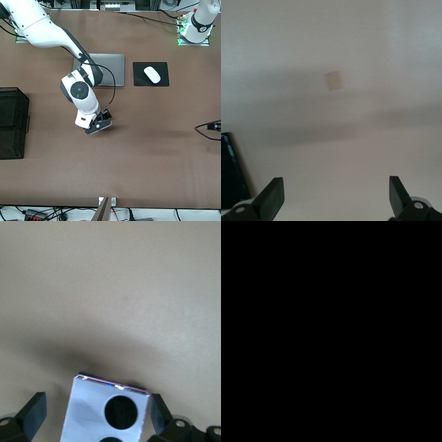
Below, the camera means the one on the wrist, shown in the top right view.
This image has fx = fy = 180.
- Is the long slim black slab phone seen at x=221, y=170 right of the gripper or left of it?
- left
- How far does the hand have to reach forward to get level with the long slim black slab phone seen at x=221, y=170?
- roughly 16.3 centimetres
